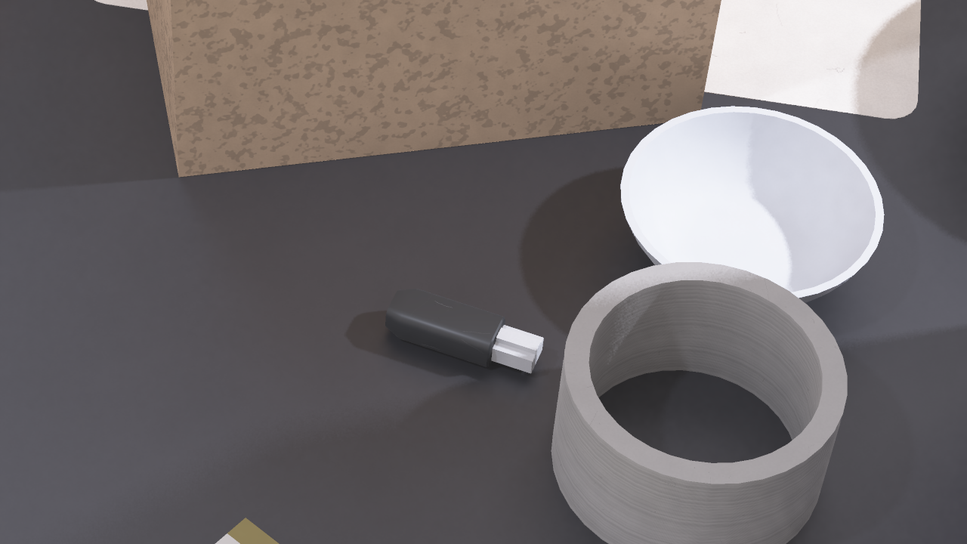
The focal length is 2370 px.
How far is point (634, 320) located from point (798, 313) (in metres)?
0.055

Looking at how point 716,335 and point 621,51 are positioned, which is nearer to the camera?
point 716,335

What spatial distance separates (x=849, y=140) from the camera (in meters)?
0.909

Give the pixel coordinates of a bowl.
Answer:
(753, 198)

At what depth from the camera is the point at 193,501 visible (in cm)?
77.9

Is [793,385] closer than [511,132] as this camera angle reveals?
Yes

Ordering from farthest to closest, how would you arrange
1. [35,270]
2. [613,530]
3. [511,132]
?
[511,132], [35,270], [613,530]

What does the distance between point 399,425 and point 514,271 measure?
82mm

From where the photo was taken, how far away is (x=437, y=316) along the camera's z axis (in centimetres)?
82.0

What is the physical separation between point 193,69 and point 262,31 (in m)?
0.029

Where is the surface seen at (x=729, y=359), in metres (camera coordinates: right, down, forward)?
(0.085, 0.030, 0.819)

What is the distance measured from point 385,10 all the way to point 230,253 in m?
0.104

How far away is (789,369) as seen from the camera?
2.622 feet

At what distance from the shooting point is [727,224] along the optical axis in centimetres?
87.1

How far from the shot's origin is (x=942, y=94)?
3.050 ft

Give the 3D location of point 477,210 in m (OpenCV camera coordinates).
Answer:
(-0.002, -0.023, 0.873)

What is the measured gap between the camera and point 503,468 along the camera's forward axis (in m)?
0.796

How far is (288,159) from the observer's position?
87.9cm
